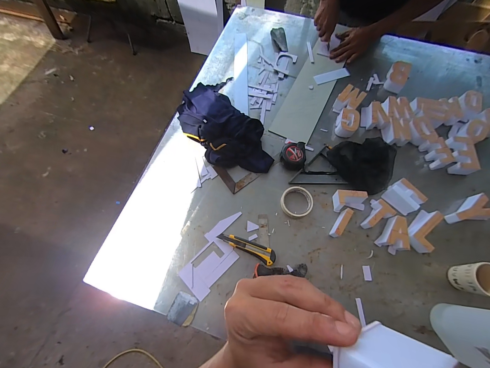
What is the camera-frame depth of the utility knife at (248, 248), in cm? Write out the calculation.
Edge pixels: (222, 233), (274, 262)
Physical size parallel to the image plane ~ 16.4 cm
Size in pixels = sqrt((274 - 222)**2 + (262 - 233)**2) = 60 px
Focal length ~ 220 px
Depth = focal length * physical size / size in pixels = 220 * 16.4 / 60 = 60.1 cm
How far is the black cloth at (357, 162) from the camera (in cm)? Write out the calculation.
Edge pixels: (326, 154), (396, 154)
Physical size parallel to the image plane ~ 21.9 cm
Size in pixels = 396 - 326 = 70 px
Depth = focal length * physical size / size in pixels = 220 * 21.9 / 70 = 68.8 cm
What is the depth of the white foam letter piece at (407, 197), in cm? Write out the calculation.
Edge pixels: (390, 185), (417, 209)
Physical size parallel to the image plane ~ 10.6 cm
Size in pixels = sqrt((417 - 390)**2 + (209 - 185)**2) = 36 px
Depth = focal length * physical size / size in pixels = 220 * 10.6 / 36 = 64.8 cm
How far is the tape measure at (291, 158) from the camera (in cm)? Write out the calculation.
Edge pixels: (292, 142), (292, 170)
Physical size parallel to the image plane ~ 8.9 cm
Size in pixels = 170 - 142 = 28 px
Depth = focal length * physical size / size in pixels = 220 * 8.9 / 28 = 69.9 cm
